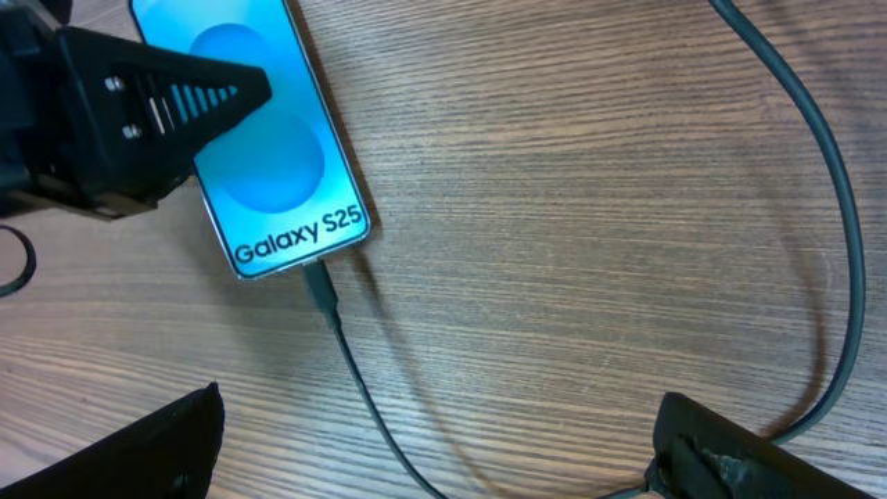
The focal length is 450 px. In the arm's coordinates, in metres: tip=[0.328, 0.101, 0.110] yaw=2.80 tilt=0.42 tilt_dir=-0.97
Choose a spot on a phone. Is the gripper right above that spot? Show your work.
Phone: pixel (275, 175)
Spot straight below the gripper: (530, 278)
Error right in the image: about -0.129 m
Error up in the image: about 0.046 m
Image right, in the arm's axes = (cos(yaw), sin(yaw)) = (cos(2.80), sin(2.80)) = (-0.942, 0.335)
Image up, in the arm's axes = (-sin(yaw), cos(yaw)) = (-0.335, -0.942)
Move = error right * image right + error up * image up = -0.129 * (-0.942, 0.335) + 0.046 * (-0.335, -0.942) = (0.106, -0.087) m
New position = tip + move = (0.328, 0.101) + (0.106, -0.087) = (0.434, 0.014) m
Length of the move = sqrt(0.106^2 + (-0.087)^2) = 0.137 m
Lined up (within 0.02 m)? 0.137 >= 0.02, so no
